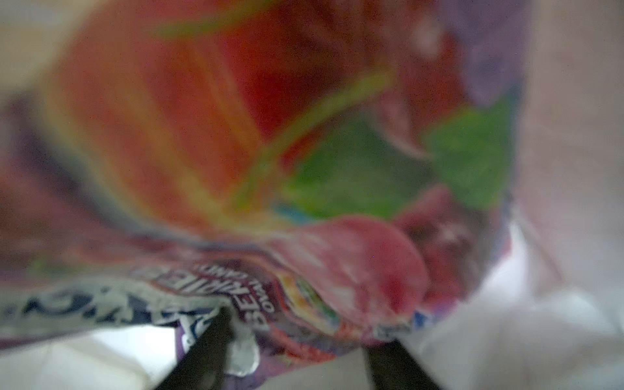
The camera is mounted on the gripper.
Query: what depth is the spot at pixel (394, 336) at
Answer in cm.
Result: around 7.0 cm
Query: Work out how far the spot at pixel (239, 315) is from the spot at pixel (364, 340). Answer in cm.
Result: around 4.6 cm
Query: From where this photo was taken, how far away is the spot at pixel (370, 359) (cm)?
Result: around 7.9 cm
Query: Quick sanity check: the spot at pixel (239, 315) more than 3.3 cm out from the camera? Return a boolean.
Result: true
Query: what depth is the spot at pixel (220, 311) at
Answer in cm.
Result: around 8.8 cm
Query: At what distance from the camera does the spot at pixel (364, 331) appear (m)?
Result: around 0.074 m
